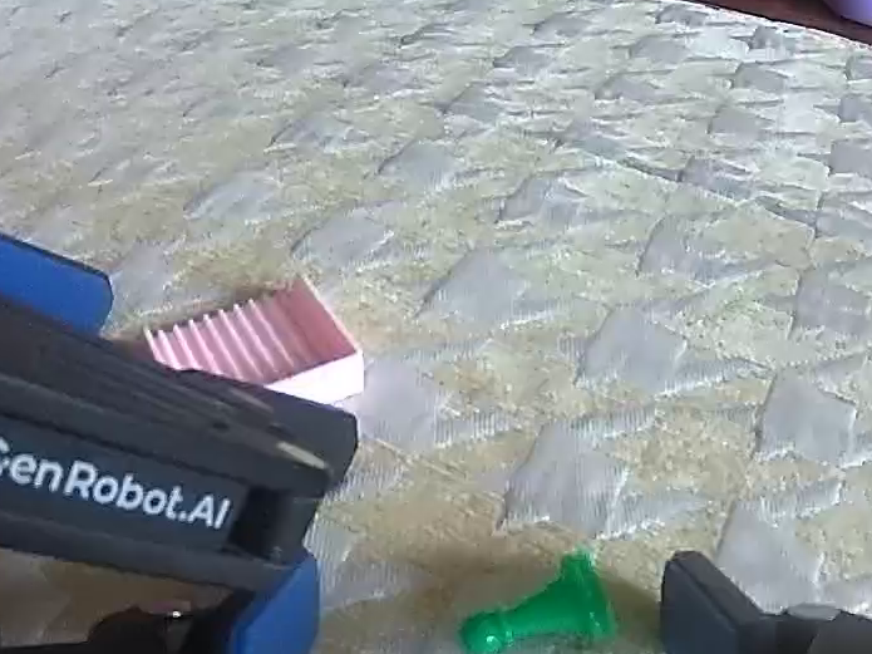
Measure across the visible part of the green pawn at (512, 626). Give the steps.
Physical size ≈ 2.8 cm
Opposite edges: (461, 646), (606, 590)
Size in pixels = sqrt((606 - 461)^2 + (646 - 590)^2) = 155 px
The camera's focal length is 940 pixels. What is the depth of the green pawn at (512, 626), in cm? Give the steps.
Distance from the camera = focal length * physical size / size in pixels = 940 * 2.8 / 155 = 17.0 cm
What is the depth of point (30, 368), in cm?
8.9
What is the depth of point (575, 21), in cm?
39.2
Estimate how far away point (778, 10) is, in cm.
137.0
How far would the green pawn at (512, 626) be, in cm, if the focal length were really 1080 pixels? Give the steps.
Distance from the camera = focal length * physical size / size in pixels = 1080 * 2.8 / 155 = 19.5 cm
